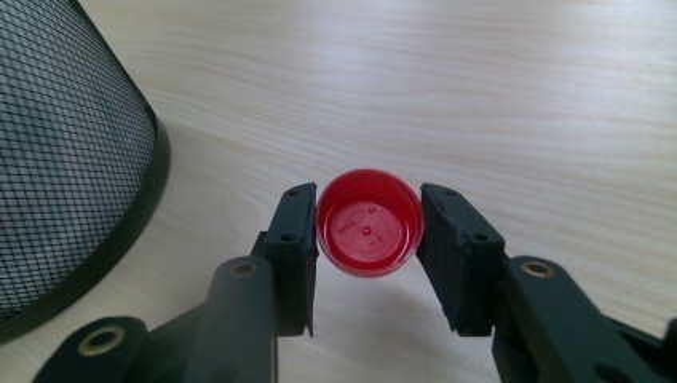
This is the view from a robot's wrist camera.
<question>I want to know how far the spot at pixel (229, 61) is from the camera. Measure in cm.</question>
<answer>It's roughly 28.5 cm from the lens.</answer>
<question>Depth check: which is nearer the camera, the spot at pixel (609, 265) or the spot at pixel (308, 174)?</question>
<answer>The spot at pixel (609, 265), it seems.</answer>
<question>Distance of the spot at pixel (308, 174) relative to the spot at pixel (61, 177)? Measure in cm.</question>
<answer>Around 11.7 cm, point to point.</answer>
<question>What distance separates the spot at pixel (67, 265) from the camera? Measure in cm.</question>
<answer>The camera is 16.8 cm from the spot at pixel (67, 265).</answer>
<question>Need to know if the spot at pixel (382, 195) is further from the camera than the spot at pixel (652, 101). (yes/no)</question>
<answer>no</answer>
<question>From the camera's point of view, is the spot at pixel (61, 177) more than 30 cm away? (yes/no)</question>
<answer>no</answer>
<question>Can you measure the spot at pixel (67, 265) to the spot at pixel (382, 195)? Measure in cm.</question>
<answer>Roughly 16.5 cm in a straight line.</answer>
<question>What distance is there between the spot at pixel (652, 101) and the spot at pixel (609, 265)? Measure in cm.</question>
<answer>approx 10.6 cm</answer>
